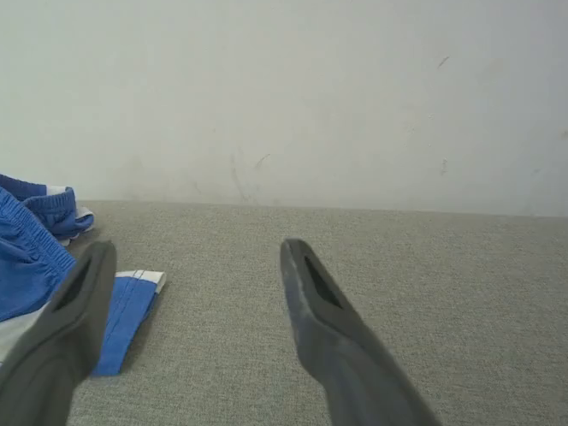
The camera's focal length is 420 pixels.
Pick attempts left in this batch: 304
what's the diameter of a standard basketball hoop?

18 inches (about 46 cm)

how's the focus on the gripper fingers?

Soft and blurry

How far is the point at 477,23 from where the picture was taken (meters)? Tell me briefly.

The depth of the point at 477,23 is 0.470 metres.

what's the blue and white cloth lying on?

It's lying on a grey, carpet-like textured surface.

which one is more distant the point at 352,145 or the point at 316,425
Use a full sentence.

Of the point at 352,145 and the point at 316,425, the more remote from the camera is the point at 352,145.

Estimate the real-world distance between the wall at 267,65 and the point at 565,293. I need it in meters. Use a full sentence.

A straight line from the wall at 267,65 to the point at 565,293 would be 0.362 metres long.

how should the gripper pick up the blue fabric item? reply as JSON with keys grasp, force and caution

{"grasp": "pinch a raised fold or edge", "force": "light to moderate", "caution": "lift slowly so it doesn't slip or snag"}

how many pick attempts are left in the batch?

There are 304 pick attempts left in the batch.

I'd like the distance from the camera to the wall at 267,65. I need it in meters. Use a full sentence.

Seen from the camera, the wall at 267,65 lies at a depth of 0.503 metres.

